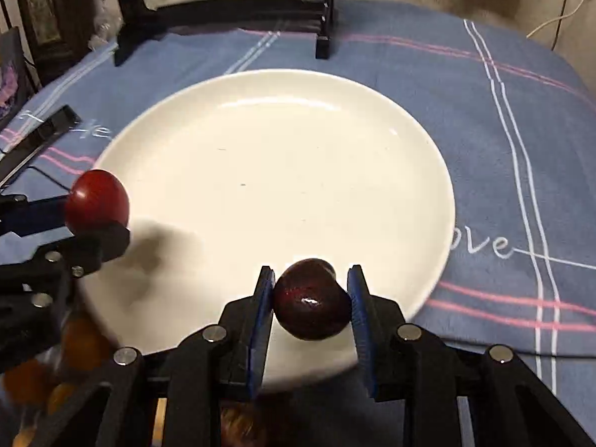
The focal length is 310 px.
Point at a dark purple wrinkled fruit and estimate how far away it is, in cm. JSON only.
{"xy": [310, 305], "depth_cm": 9.8}
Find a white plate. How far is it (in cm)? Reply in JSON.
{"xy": [246, 171], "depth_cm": 22.4}
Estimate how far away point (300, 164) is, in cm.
22.6
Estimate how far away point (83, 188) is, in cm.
12.0
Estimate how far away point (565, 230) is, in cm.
17.7
